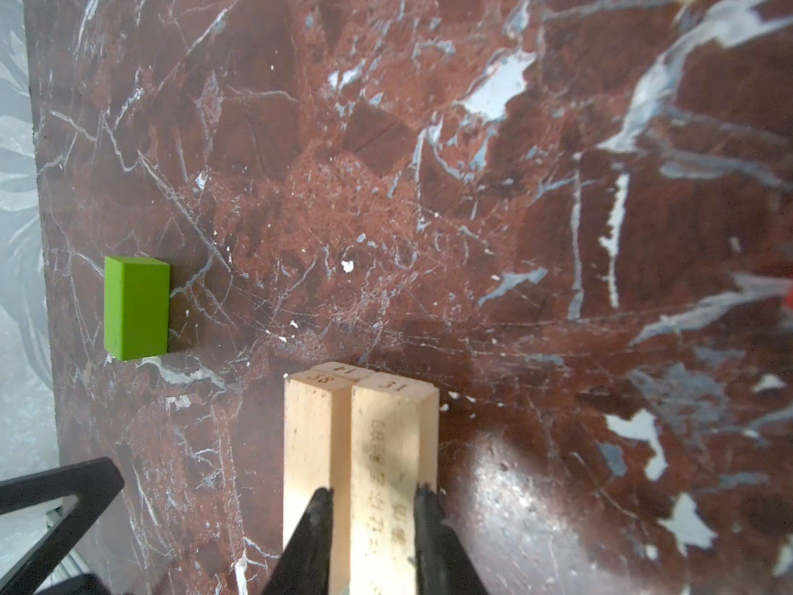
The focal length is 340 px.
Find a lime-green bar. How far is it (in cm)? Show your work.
Position in the image: (135, 276)
Edges: (137, 257), (137, 358)
Size in pixels = 358 - 257 = 101 px
Real size ≈ 6.3 cm
Depth = focal length · real size / size in pixels = 340 · 6.3 / 101 = 21.2 cm
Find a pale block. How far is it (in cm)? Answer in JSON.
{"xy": [393, 403], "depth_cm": 10.5}
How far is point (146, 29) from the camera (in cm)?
23.7
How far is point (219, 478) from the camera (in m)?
0.216
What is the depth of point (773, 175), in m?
0.076
